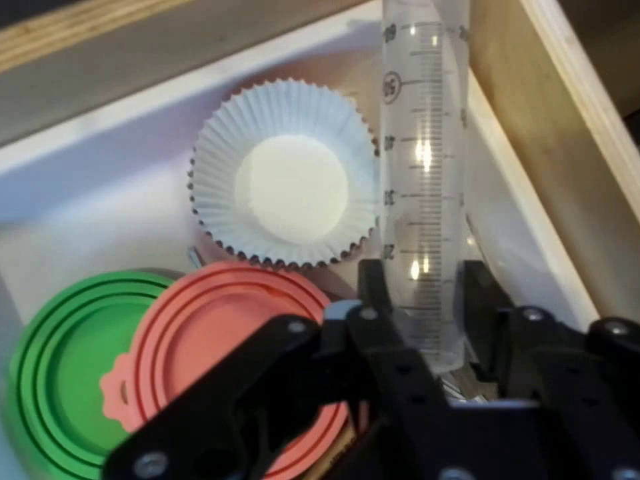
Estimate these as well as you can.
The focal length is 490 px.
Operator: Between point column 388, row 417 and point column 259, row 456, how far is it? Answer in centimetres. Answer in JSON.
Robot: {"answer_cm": 3.2}
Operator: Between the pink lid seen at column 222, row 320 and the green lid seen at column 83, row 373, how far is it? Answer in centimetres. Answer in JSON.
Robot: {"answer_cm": 6.4}
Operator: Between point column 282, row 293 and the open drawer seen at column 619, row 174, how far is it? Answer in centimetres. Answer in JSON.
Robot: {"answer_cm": 13.0}
